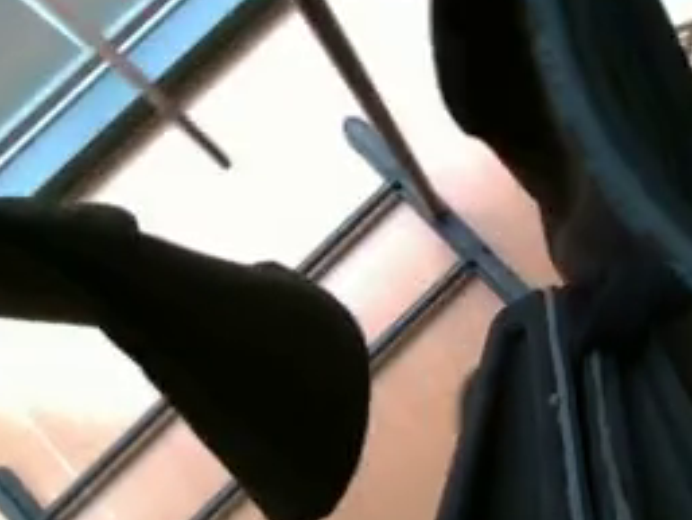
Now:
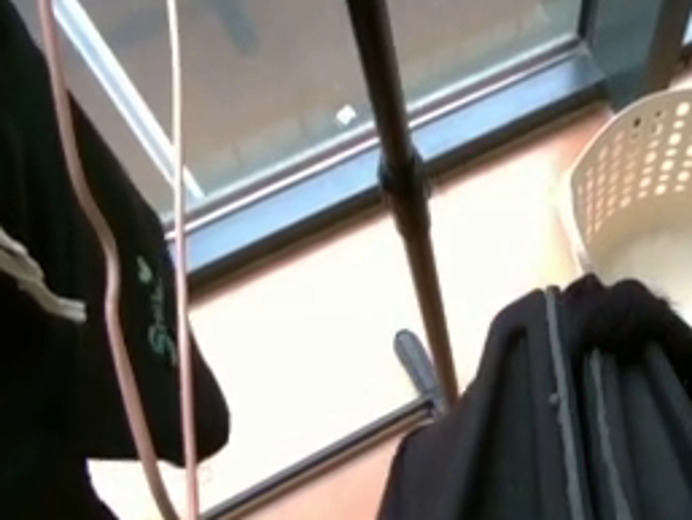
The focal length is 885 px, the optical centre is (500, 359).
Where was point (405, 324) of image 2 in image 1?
[348, 112]
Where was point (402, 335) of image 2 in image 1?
[350, 123]
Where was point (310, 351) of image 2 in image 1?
[262, 167]
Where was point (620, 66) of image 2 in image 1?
out of view
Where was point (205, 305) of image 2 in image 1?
[143, 150]
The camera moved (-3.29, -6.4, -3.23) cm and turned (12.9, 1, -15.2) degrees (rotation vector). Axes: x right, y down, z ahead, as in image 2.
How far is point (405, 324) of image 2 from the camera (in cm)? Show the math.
Match in image 1: (348, 112)
Lens distortion: small
Corrected for the turn = (348, 112) rotated by (-12.9, -1, 15.2) degrees = (380, 283)
Disparity in y = 283 − 324 = -41 px
Pixels from centre = 283 − 359 = -76 px
Depth = (focal length × move down − pixels from centre × move ahead) / disparity = (885 × (-6.4) − (-76) × (-3.23)) / (-41) = (-5664 − 245.48) / (-41) = -5909.48 / (-41) = 144.1 cm
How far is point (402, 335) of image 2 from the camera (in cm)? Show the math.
Match in image 1: (350, 123)
Lens distortion: small
Corrected for the turn = (350, 123) rotated by (-12.9, -1, 15.2) degrees = (379, 293)
Disparity in y = 293 − 335 = -42 px
Pixels from centre = 293 − 359 = -66 px
Depth = (focal length × move down − pixels from centre × move ahead) / disparity = (885 × (-6.4) − (-66) × (-3.23)) / (-42) = (-5664 − 213.18) / (-42) = -5877.18 / (-42) = 139.9 cm
